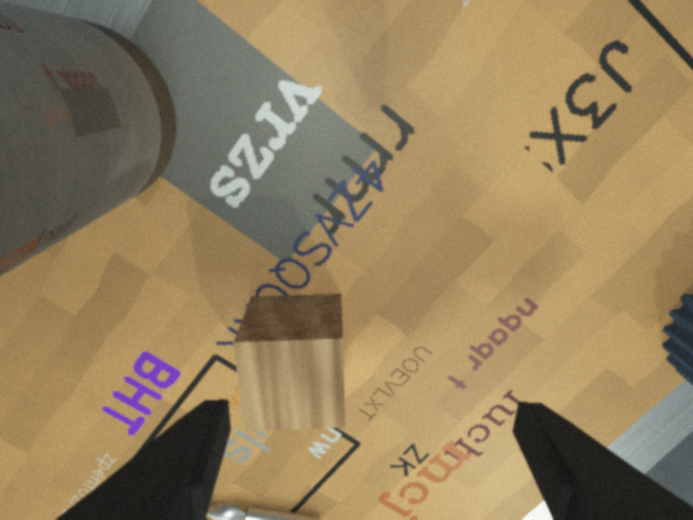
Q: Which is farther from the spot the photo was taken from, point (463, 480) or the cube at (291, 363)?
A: point (463, 480)
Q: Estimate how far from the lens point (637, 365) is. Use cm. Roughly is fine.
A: 19 centimeters
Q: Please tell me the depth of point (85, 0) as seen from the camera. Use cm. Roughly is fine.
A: 14 centimeters
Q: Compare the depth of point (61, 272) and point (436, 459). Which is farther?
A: point (436, 459)
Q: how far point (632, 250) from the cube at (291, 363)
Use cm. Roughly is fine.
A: 13 centimeters
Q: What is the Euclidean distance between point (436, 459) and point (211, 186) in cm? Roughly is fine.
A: 14 centimeters
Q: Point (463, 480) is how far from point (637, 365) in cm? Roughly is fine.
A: 9 centimeters
